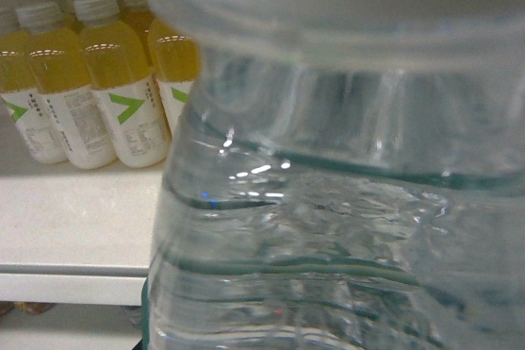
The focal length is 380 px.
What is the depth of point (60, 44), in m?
0.38
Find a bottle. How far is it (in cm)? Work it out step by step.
Position in the image: (53, 49)
Opposite edges: (38, 4), (90, 168)
Size in the image = √((90 - 38)² + (168 - 4)²) = 172 px
Actual size ≈ 17.9 cm
Depth = focal length × actual size / size in the image = 380 × 17.9 / 172 = 39.5 cm
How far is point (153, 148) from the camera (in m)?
0.42
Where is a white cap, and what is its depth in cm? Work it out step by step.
Position in the image: (95, 7)
Opposite edges: (75, 12), (116, 3)
Size in the image = √((116 - 75)² + (12 - 3)²) = 42 px
Actual size ≈ 4.0 cm
Depth = focal length × actual size / size in the image = 380 × 4.0 / 42 = 36.2 cm
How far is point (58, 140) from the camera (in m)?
0.43
